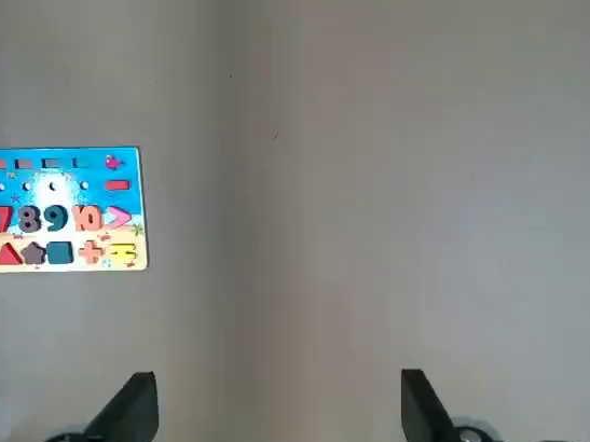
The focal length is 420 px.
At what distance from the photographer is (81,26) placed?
57.4 centimetres

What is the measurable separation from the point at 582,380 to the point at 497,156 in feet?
1.245

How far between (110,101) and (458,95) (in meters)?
0.485

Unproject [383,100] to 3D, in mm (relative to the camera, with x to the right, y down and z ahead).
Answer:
(123, -167, 577)

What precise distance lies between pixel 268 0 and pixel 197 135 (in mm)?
204

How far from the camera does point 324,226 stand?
0.607 metres

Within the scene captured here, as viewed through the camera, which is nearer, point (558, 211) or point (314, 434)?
point (558, 211)

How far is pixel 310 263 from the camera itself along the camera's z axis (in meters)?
0.616

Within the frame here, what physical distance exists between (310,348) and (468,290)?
0.835 feet

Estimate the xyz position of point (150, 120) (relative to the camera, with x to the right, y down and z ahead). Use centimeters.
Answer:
(-20.2, -14.1, 59.1)

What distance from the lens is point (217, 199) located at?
1.985ft

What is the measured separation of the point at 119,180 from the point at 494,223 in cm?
54.5

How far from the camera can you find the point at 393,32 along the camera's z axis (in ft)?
1.846

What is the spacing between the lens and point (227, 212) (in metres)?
0.608

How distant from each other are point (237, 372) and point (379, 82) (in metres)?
0.478

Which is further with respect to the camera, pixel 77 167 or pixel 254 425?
pixel 254 425

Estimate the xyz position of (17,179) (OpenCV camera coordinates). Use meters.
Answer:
(-0.397, -0.059, 0.605)

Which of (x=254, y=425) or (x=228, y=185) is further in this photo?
(x=254, y=425)

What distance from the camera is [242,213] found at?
60.8 cm

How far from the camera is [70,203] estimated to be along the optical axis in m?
0.608

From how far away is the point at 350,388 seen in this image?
64.5 cm
